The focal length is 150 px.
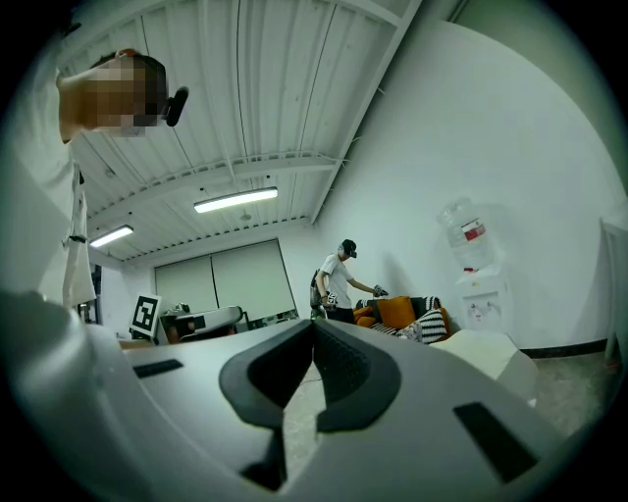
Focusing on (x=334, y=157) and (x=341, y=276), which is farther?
(x=334, y=157)

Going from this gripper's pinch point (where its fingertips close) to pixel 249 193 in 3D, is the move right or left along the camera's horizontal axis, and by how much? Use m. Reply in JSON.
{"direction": "left", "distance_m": 0.875}

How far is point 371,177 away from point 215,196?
2.42 meters

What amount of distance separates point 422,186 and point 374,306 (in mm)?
1772

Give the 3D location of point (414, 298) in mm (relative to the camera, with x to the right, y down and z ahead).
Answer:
(1116, 572, 1413)

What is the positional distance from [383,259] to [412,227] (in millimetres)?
644

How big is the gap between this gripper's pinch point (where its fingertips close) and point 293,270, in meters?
3.44

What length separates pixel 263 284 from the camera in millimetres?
3354

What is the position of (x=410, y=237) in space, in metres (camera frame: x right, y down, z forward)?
(1.017, -0.102, 1.398)

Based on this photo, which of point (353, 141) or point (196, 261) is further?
point (196, 261)

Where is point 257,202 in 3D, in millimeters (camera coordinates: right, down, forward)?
(-1102, -873, 2693)

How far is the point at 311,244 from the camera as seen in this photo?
12.315ft

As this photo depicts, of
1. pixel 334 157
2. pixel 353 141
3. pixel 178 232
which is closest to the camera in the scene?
pixel 353 141

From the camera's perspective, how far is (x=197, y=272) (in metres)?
3.06

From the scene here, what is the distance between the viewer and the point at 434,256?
1.16 metres

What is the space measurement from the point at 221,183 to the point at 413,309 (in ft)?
10.03

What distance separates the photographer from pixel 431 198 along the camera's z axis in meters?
1.08

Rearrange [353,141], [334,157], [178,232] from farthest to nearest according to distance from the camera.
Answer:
[178,232] → [334,157] → [353,141]

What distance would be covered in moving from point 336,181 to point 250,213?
186.5 centimetres

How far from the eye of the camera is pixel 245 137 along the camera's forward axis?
142.7 cm

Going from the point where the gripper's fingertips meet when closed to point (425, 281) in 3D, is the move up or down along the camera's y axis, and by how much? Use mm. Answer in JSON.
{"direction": "down", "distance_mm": 305}

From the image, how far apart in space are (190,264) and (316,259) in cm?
320.9

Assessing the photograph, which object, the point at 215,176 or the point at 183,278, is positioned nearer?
the point at 215,176

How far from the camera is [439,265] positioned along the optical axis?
1.12m

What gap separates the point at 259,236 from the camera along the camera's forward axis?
352.9 cm

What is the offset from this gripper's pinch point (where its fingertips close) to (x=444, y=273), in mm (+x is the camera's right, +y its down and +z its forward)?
(1192, 183, 979)

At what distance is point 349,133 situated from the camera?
1.58 m
